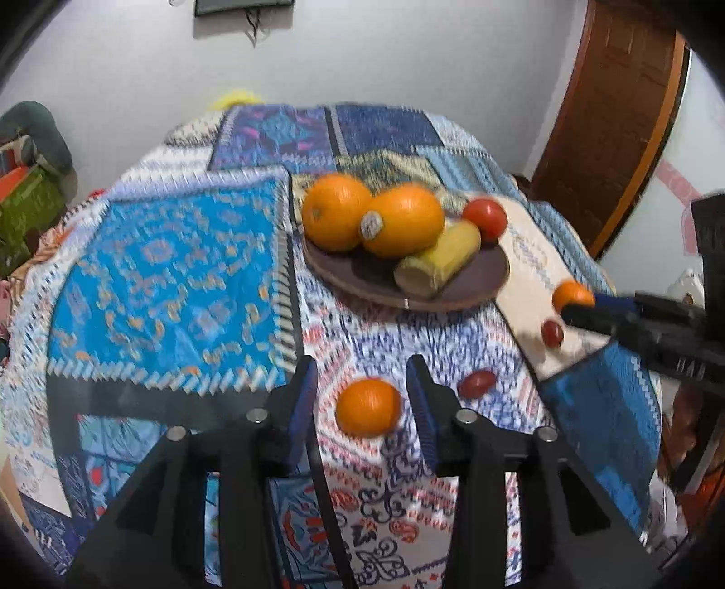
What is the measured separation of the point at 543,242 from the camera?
12.34 inches

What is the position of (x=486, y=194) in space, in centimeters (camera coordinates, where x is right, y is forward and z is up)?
(20.6, 41.6, 16.5)

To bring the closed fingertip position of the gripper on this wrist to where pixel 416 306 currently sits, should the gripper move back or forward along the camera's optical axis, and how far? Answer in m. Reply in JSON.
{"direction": "forward", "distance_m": 0.052}

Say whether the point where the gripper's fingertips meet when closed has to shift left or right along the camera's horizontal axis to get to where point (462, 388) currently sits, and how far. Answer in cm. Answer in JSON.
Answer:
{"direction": "right", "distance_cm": 6.6}

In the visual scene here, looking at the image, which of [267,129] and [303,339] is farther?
[267,129]

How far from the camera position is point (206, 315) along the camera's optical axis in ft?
0.610

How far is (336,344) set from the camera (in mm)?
186

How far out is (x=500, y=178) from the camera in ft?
1.490

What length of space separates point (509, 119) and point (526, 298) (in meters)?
1.850

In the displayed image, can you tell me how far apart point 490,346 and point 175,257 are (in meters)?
0.276

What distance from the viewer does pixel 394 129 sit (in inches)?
18.00

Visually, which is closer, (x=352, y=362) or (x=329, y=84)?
(x=352, y=362)

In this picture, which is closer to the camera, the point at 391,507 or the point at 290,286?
the point at 391,507

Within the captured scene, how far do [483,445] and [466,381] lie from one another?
11.8 cm

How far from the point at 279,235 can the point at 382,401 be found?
0.583 ft

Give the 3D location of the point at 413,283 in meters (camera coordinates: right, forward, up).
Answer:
(0.035, 0.193, 0.006)

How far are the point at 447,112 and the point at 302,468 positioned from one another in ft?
5.519

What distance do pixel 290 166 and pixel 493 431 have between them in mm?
401

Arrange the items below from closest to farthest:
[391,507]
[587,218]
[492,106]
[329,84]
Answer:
[391,507] < [329,84] < [492,106] < [587,218]

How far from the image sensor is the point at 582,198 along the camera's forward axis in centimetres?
142.4

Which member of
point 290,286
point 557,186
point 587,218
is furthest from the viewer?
point 557,186

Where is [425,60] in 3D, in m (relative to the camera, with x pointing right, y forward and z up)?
(0.304, 1.000, 1.150)

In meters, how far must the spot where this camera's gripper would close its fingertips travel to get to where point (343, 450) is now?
0.059

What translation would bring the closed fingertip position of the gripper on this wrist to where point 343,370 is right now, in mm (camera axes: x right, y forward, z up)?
(-13, 45, -16)

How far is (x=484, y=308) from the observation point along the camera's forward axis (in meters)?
0.221

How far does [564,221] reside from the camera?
36.3cm

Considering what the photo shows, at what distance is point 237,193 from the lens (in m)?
0.300
